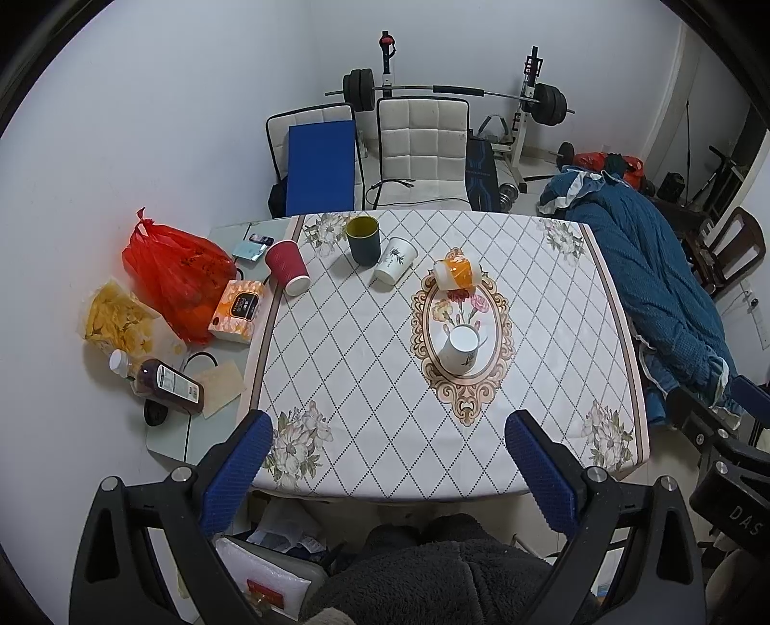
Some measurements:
From where the picture was taken, the orange box near [238, 309] is about 59 cm away.
The red bag near [175, 278] lies at a distance from the orange box near [238, 309] of about 17 cm.
Of the white paper cup near [459, 349] and the red ribbed cup near [287, 267], the one in front from the camera's view is the white paper cup.
Of the pair the red bag near [175, 278] and the bottle near [168, 384], the one farther out is the red bag.
From the dark green cup near [364, 239] to the table near [365, 452] it is 42 cm.
The true length of the dark green cup near [364, 239], not its pixel size, is 12 cm.
